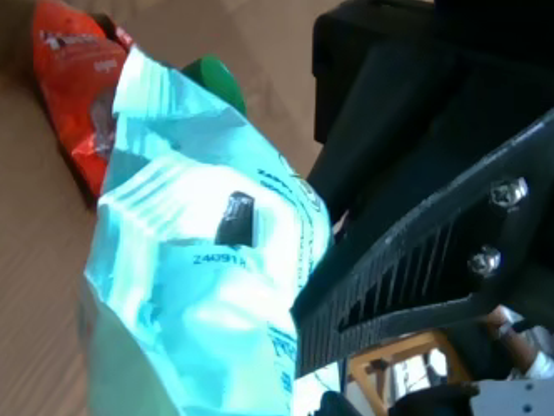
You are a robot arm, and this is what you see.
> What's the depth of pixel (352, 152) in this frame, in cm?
11.9 cm
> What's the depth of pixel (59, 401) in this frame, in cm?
30.0 cm
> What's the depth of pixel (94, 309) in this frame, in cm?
6.5 cm
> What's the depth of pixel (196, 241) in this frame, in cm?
7.3 cm
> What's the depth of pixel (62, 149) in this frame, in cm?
38.9 cm
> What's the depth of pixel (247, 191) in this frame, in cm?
8.2 cm
